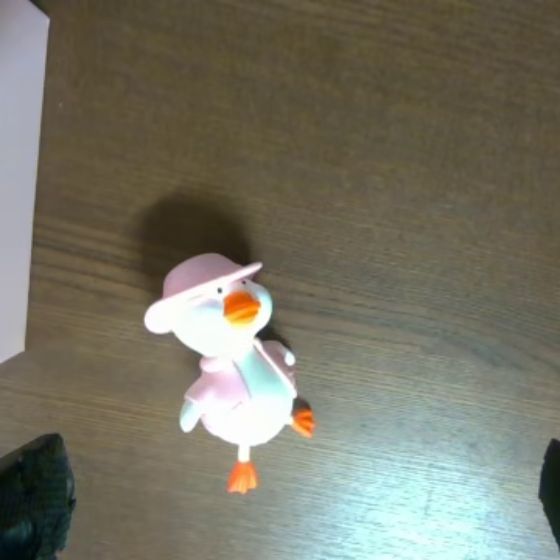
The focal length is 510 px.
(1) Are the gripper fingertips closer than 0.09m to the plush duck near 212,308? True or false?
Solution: False.
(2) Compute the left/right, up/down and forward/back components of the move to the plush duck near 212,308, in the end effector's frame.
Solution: Left by 0.050m, down by 0.046m, forward by 0.148m.
